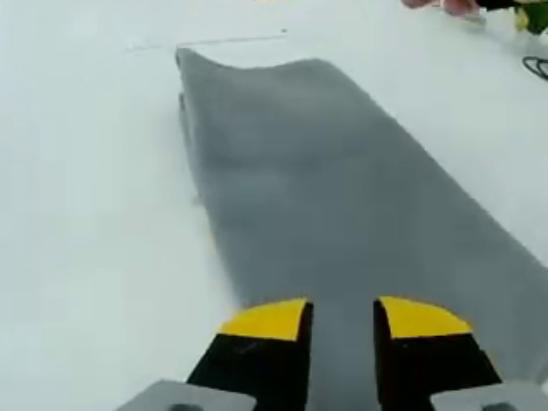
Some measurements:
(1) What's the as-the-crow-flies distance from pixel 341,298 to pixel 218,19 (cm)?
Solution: I'd say 48.7 cm.
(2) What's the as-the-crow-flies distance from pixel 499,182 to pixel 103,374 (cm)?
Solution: I'd say 34.3 cm.
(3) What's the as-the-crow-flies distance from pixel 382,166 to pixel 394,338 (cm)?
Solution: I'd say 22.7 cm.
